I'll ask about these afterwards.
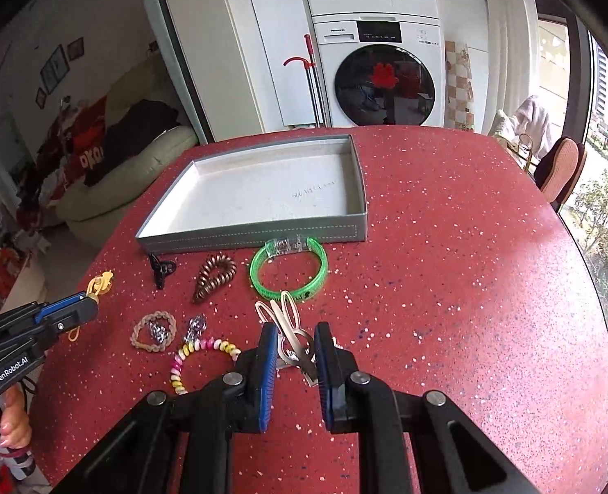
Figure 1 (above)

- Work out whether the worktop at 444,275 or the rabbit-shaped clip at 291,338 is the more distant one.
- The worktop
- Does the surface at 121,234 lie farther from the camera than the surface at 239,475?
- Yes
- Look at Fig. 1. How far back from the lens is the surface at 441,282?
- 8 in
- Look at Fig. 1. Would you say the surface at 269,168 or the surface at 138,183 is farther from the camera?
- The surface at 138,183
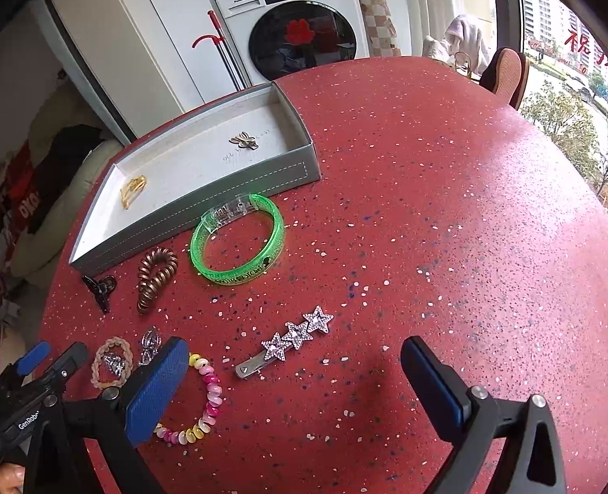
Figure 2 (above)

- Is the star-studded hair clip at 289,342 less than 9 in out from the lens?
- Yes
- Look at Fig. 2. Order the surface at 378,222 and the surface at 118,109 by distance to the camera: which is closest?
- The surface at 378,222
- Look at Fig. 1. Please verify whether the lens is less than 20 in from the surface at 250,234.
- Yes
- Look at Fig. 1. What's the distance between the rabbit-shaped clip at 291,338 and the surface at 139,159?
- 44 in
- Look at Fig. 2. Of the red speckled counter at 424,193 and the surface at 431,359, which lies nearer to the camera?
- The surface at 431,359
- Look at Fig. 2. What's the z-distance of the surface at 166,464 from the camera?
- 4 in
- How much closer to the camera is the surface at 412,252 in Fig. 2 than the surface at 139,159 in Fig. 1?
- 28 in
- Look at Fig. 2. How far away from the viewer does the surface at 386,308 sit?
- 5 in
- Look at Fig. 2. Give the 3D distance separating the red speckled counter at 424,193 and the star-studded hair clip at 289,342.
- 6 in
